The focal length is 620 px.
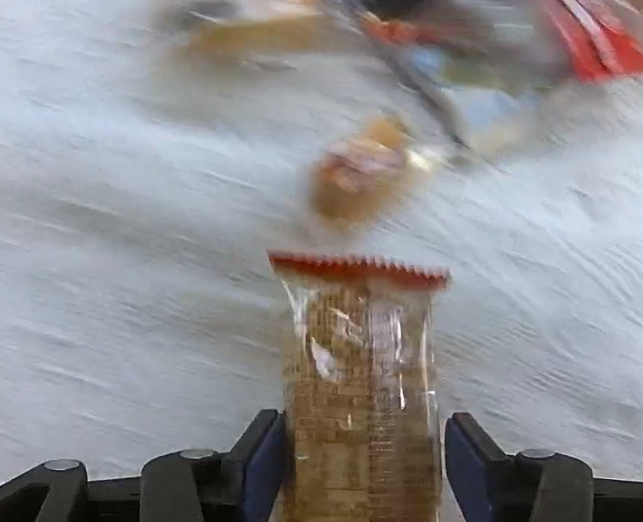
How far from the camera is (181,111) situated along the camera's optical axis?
22.1cm

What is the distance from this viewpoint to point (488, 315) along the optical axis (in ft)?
0.640

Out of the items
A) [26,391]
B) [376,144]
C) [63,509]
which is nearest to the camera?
[63,509]

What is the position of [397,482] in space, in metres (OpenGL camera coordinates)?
(0.016, -0.049, -0.129)

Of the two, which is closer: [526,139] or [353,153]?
[353,153]

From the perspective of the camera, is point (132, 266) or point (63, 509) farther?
point (132, 266)

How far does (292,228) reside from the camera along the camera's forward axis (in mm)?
200

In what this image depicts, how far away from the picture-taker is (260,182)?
0.209m

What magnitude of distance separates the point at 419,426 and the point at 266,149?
120mm

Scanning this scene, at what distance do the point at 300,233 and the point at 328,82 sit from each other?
0.075 meters

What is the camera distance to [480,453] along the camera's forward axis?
108 mm

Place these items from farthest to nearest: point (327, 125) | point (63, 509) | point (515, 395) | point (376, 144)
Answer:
point (327, 125), point (376, 144), point (515, 395), point (63, 509)

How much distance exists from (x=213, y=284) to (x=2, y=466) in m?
0.083

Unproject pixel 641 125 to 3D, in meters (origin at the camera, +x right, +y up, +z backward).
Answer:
(0.154, 0.067, -0.266)

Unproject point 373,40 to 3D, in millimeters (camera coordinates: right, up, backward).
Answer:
(20, 90, -241)

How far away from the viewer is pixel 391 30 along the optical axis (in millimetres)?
233

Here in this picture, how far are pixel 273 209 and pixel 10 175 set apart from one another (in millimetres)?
94

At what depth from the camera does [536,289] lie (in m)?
0.204

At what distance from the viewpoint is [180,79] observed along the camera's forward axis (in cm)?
22.9

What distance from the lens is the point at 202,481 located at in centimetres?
9.6

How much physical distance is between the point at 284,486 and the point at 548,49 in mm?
199

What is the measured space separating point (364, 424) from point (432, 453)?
0.056 feet
